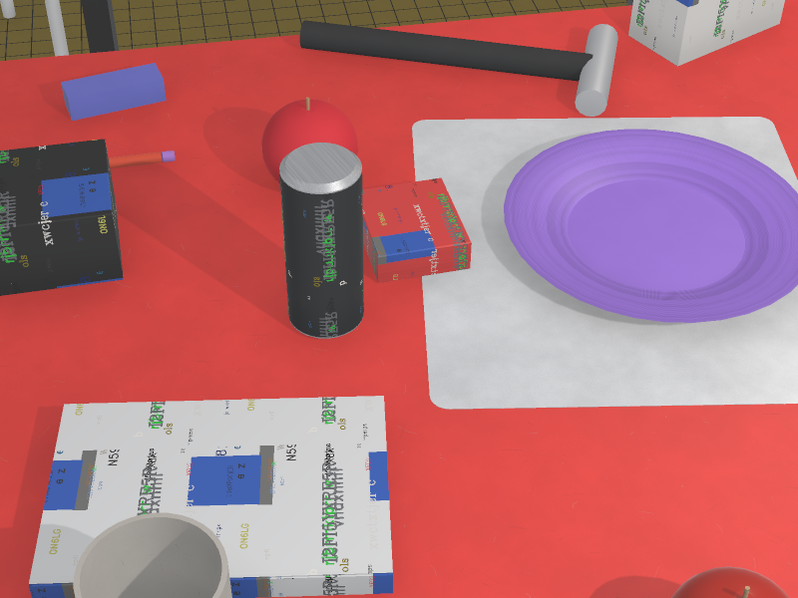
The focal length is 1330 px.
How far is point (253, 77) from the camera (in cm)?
116.8
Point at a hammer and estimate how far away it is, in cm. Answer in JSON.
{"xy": [481, 55], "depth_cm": 116.1}
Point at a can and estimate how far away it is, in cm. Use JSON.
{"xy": [323, 238], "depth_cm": 85.5}
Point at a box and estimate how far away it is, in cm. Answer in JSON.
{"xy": [413, 230], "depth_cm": 96.8}
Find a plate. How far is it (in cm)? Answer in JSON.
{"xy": [656, 225], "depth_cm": 101.0}
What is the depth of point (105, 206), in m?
0.93
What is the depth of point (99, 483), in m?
0.80
